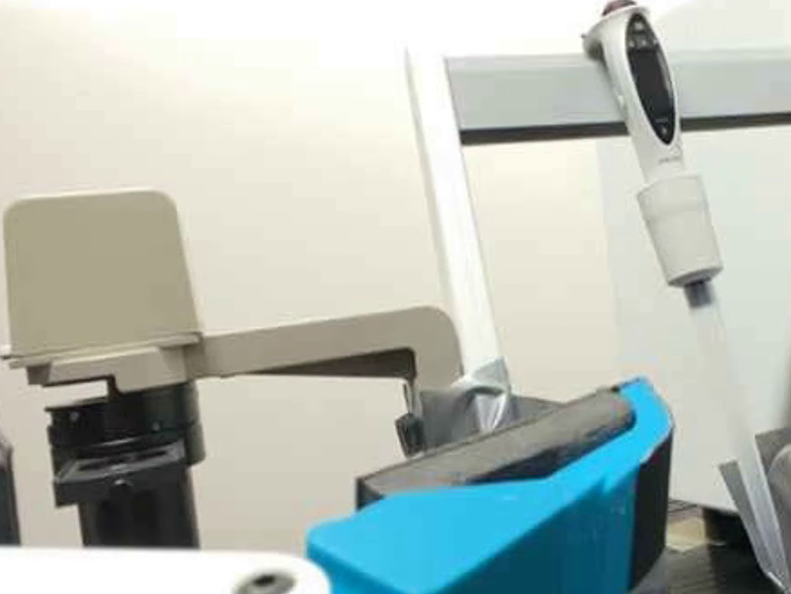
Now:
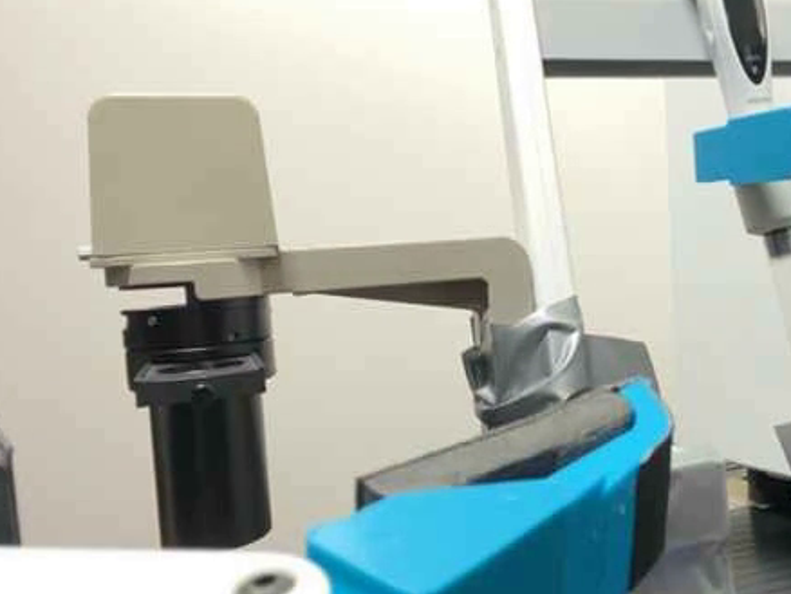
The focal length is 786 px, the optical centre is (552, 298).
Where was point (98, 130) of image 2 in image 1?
[15, 231]
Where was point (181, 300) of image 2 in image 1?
[103, 394]
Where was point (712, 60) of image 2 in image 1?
[625, 121]
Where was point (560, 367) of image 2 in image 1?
[491, 429]
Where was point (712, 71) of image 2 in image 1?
[626, 131]
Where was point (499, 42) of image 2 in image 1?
[417, 115]
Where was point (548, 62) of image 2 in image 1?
[465, 132]
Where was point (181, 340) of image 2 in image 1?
[104, 433]
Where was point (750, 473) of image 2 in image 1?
[704, 511]
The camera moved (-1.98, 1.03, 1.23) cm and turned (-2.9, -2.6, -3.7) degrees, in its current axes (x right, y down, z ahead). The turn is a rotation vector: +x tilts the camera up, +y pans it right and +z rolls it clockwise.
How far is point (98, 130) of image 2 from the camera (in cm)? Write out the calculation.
In image 1: (15, 231)
Lens distortion: small
Without the rotation = (15, 231) rotated by (2.9, 2.6, 3.7) degrees = (69, 161)
Disparity in y = 161 - 130 = 31 px
Pixels from centre = 161 - 298 = -137 px
Depth = (focal length × move down - pixels from centre × move ahead) / disparity = (786 × 1.03 - (-137) × 1.23) / 31 = (809.58 - (-168.51)) / 31 = 978.09 / 31 = 31.6 cm
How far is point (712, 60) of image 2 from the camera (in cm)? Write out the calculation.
In image 1: (625, 121)
Lens distortion: small
Without the rotation = (625, 121) rotated by (2.9, 2.6, 3.7) degrees = (675, 84)
Disparity in x = 675 - 712 = -37 px
Pixels from centre = 675 - 552 = 123 px
Depth = (focal length × move right - pixels from centre × move ahead) / disparity = (786 × (-1.98) - 123 × 1.23) / (-37) = (-1556.28 - 151.29) / (-37) = -1707.57 / (-37) = 46.2 cm
